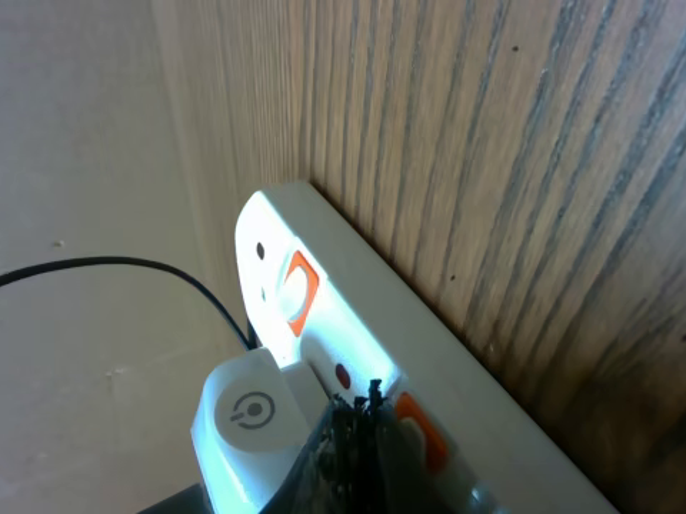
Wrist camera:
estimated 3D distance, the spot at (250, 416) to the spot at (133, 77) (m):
0.33
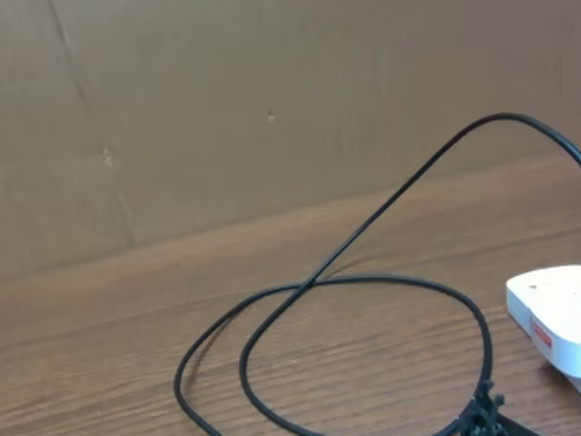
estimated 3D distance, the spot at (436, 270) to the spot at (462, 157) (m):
0.21
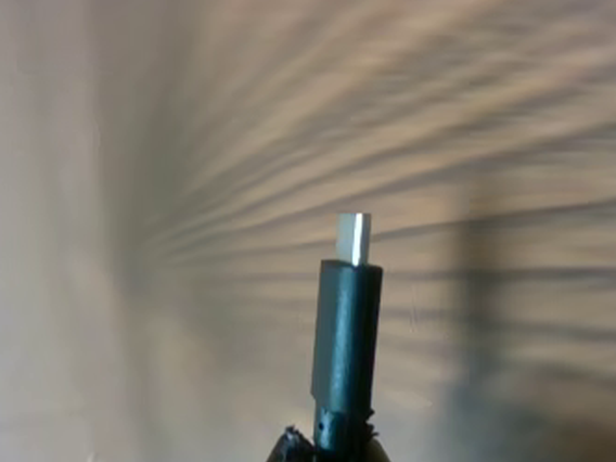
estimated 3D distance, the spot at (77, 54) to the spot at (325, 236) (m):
0.39
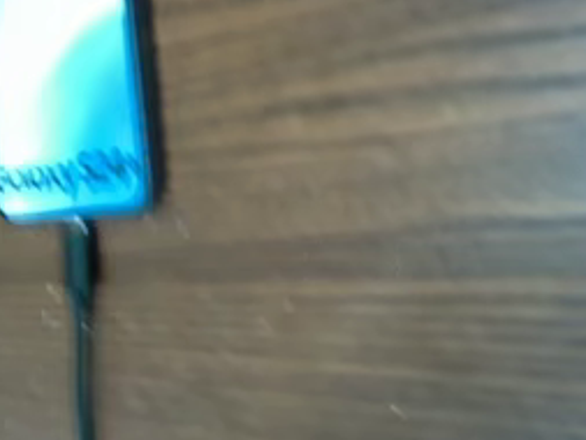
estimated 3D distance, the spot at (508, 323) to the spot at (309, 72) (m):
0.08
